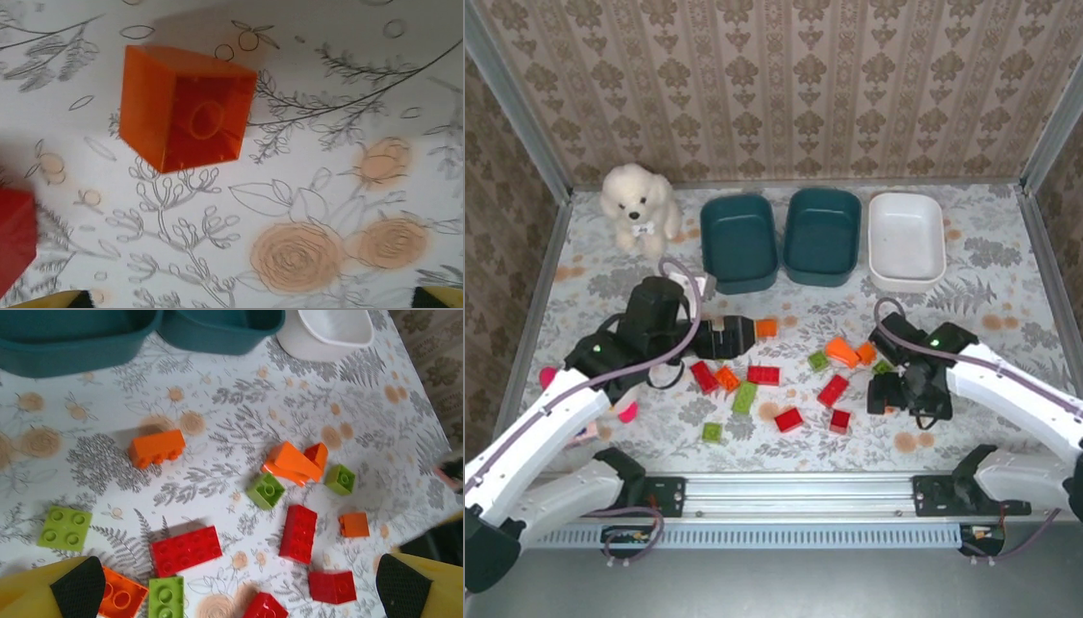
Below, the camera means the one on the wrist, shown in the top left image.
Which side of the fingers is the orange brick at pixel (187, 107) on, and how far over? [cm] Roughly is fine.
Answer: left: 2cm
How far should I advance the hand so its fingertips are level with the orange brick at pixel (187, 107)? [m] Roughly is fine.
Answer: 0.04m
